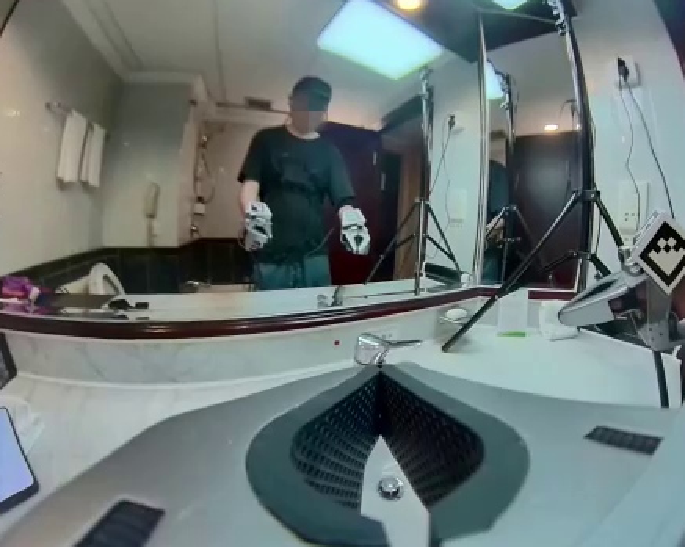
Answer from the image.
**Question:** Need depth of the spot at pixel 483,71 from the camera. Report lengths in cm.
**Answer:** 53 cm.

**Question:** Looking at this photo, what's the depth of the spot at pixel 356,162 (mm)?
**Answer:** 1872 mm.

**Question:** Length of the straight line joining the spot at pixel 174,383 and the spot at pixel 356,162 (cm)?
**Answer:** 193 cm.

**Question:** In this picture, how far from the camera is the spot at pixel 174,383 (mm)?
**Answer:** 398 mm.

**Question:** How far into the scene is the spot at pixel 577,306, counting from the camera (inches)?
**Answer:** 8 in.

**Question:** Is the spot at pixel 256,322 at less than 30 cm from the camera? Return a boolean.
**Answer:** False

